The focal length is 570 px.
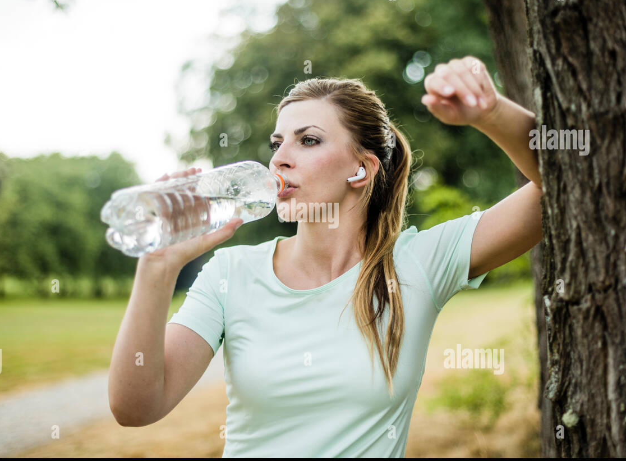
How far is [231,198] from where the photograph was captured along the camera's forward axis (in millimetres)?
3013

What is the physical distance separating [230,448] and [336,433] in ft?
1.34

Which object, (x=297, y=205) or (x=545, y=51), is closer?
(x=545, y=51)

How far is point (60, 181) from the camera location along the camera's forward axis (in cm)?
3612

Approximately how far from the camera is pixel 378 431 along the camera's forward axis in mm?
1919

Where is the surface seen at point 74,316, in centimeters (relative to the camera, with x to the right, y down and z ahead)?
(-972, 353, 2299)

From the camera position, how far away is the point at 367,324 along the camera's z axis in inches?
80.0

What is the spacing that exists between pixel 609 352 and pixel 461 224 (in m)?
0.84

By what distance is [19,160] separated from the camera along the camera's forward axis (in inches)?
1297

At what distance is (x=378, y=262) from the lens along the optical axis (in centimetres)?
222

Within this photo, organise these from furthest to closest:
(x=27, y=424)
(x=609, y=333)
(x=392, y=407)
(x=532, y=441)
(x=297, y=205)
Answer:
(x=27, y=424)
(x=532, y=441)
(x=297, y=205)
(x=392, y=407)
(x=609, y=333)

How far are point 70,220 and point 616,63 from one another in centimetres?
3553

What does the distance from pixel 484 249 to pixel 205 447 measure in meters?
6.04

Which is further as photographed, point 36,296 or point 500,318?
point 36,296

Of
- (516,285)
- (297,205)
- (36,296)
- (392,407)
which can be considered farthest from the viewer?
(36,296)

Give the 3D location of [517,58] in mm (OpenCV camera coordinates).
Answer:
(1096, -923, 3062)

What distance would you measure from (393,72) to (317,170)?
1752 centimetres

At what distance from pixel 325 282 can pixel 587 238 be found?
110 centimetres

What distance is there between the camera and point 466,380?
21.2ft

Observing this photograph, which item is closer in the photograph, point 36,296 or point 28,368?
point 28,368

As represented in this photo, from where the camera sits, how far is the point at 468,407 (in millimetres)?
6334

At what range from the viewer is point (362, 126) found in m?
2.52

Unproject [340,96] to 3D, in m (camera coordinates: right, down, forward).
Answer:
(0.12, -0.59, 2.51)
